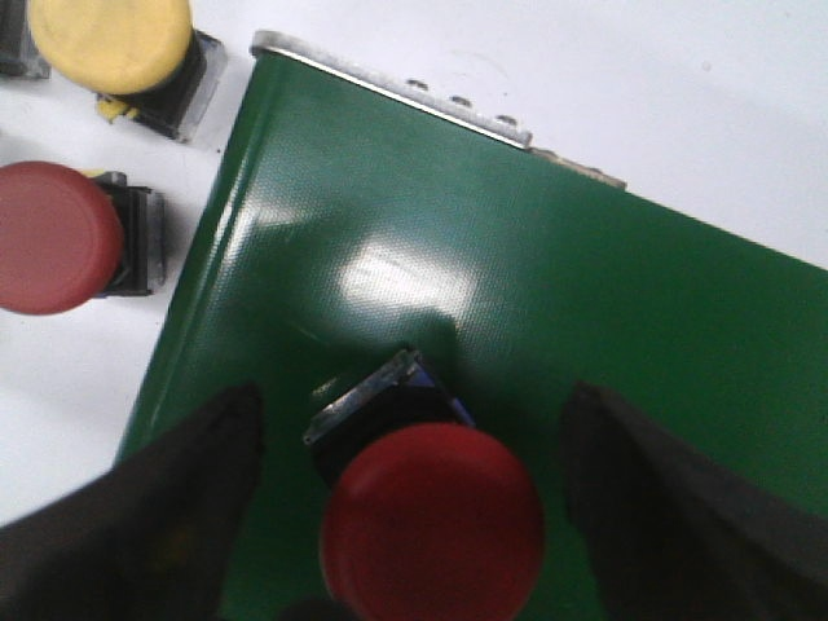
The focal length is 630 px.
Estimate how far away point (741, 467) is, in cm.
19.5
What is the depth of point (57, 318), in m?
0.23
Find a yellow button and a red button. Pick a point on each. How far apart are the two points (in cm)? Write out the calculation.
Yellow button: at (113, 45), depth ≈ 15.7 cm
Red button: at (61, 233), depth ≈ 15.6 cm
Offset across the image ≈ 4.8 cm
Depth offset = 15.7 − 15.6 = 0.1 cm
Total distance = √(offset across the image² + depth offset²) = √(4.8² + 0.1²) = 4.8 cm
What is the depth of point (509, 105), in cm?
24.9
